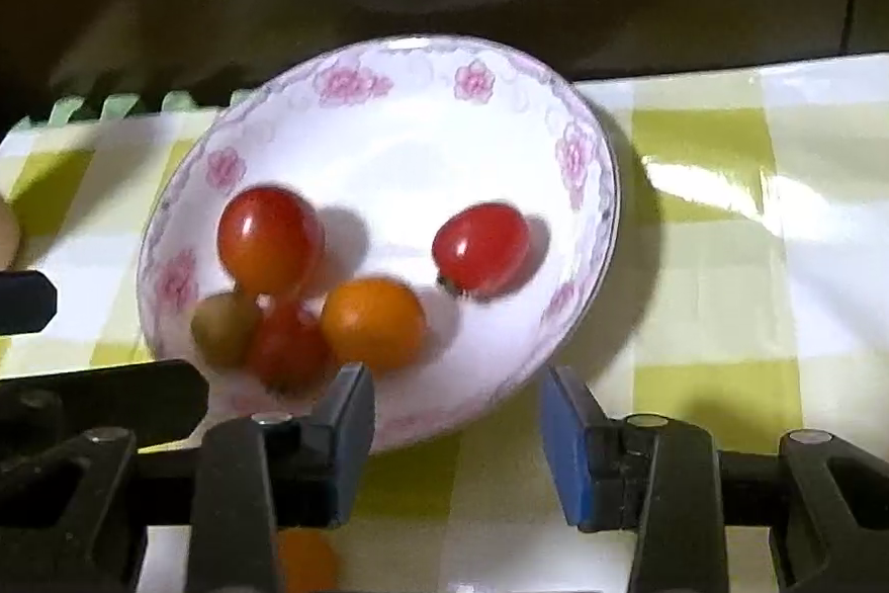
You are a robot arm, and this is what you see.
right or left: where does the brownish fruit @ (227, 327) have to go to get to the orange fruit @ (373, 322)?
Right
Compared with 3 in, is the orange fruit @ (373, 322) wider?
No
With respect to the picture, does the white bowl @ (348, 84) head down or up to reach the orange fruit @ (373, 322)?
Down
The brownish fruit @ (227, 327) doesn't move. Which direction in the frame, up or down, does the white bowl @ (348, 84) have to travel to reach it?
Down
